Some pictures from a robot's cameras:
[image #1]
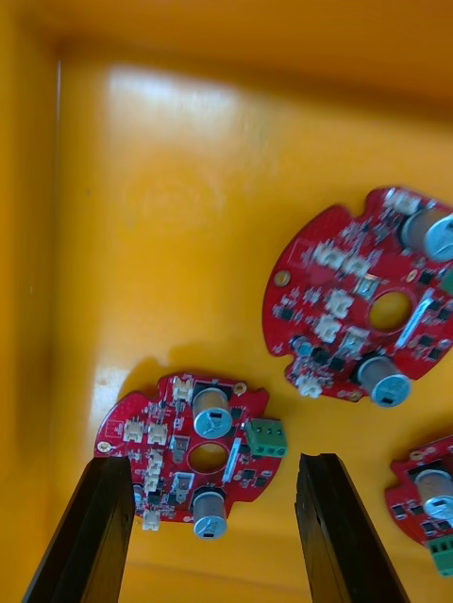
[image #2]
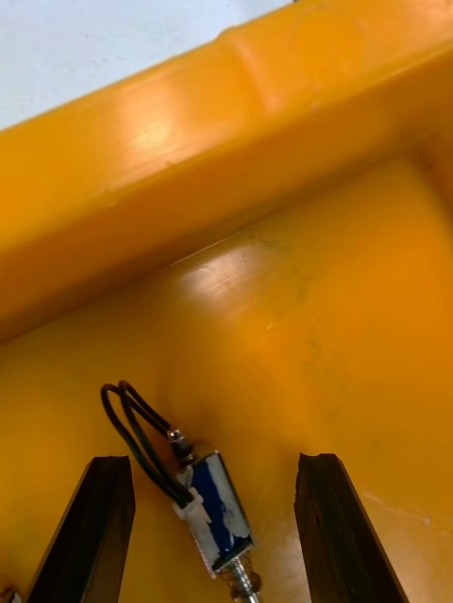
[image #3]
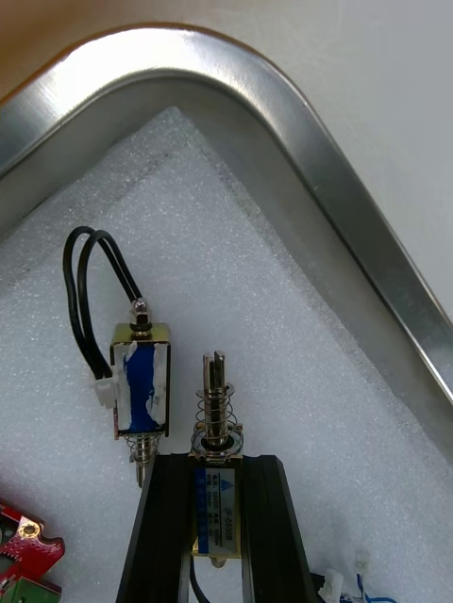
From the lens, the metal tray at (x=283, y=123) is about 0.082m away.
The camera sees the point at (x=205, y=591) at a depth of 0.133m.
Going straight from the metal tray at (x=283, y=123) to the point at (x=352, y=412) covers 0.095m.
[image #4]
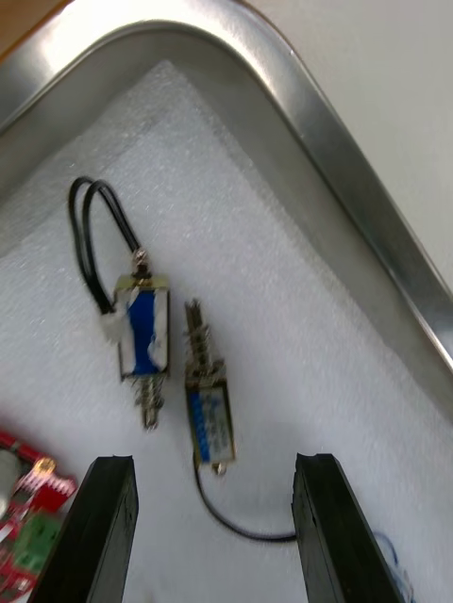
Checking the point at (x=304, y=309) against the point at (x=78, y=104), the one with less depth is the point at (x=78, y=104).
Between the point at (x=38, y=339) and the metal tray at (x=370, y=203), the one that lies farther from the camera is the point at (x=38, y=339).
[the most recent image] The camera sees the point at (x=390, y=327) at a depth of 0.126m.
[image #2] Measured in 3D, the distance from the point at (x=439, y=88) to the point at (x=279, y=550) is 0.133m.
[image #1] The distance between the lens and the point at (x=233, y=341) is 0.168m.
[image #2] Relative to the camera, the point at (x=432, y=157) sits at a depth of 0.124m.
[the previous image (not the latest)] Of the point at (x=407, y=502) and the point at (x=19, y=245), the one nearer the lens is the point at (x=19, y=245).
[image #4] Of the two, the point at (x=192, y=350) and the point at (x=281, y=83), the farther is the point at (x=192, y=350).
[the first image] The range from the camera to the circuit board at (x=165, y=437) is 0.165m.
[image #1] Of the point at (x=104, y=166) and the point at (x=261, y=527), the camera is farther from the point at (x=261, y=527).
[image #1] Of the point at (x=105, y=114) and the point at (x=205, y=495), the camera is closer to the point at (x=105, y=114).
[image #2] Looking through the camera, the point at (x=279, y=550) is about 0.117m away.
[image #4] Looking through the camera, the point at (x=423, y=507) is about 0.154m away.
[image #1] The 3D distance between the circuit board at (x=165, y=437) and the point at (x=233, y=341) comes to 0.053m.
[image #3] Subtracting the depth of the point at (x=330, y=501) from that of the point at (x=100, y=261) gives -0.024m.
